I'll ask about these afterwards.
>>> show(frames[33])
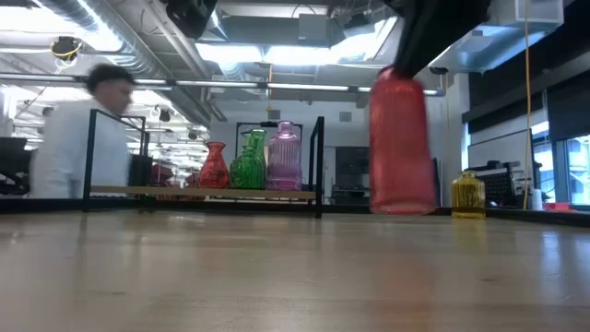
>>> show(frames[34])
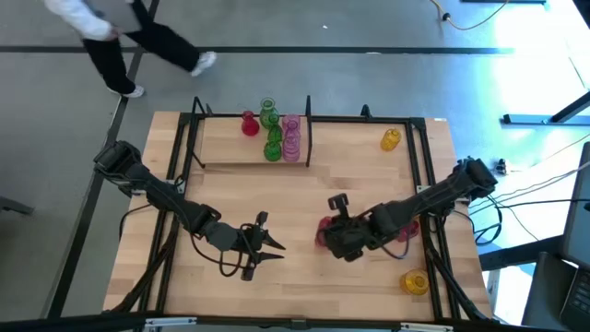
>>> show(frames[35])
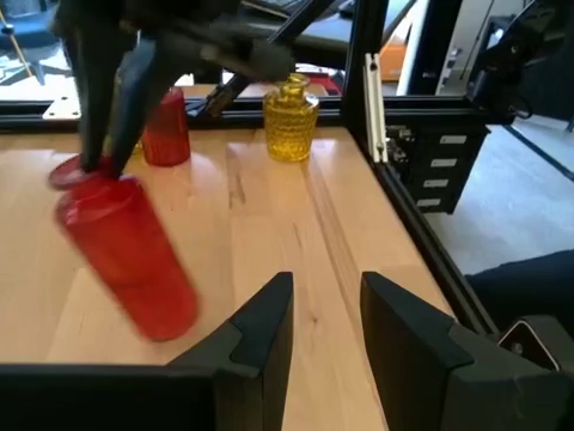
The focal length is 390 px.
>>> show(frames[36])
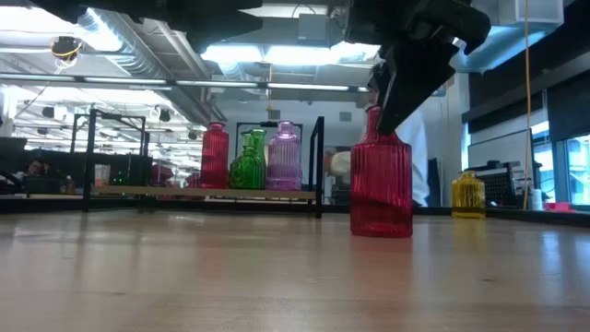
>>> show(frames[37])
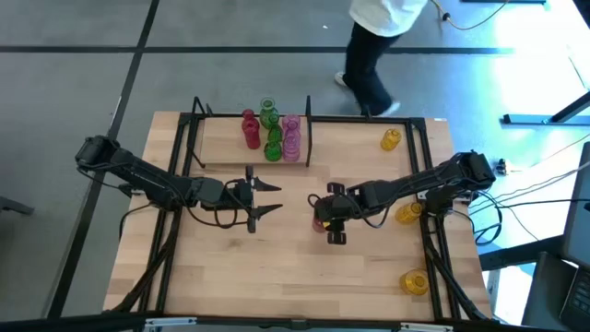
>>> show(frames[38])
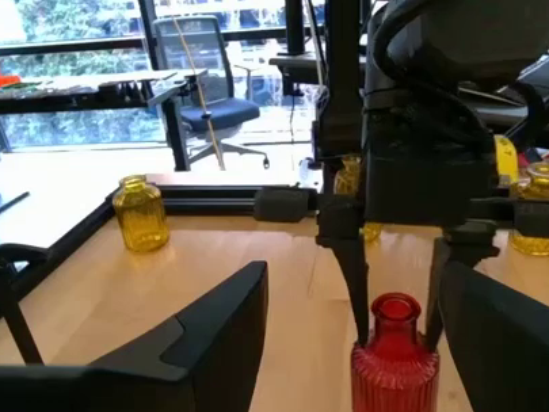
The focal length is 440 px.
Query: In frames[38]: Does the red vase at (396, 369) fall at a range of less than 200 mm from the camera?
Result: No
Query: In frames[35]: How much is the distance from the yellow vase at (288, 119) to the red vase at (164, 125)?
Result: About 151 mm
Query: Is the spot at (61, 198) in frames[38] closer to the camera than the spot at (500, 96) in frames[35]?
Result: No
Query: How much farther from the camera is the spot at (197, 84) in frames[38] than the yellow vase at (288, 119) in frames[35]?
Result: 1879 mm
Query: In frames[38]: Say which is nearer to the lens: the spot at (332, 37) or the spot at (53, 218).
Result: The spot at (332, 37)
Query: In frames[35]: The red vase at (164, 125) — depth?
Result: About 464 mm
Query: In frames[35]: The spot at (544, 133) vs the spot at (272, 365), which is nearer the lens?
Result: The spot at (272, 365)
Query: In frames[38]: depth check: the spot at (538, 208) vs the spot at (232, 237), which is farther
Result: The spot at (232, 237)
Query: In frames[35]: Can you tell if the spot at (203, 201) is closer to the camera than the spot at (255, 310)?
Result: No
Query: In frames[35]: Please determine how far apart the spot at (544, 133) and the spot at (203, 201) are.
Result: About 2777 mm
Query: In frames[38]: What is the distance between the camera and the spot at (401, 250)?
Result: About 543 mm
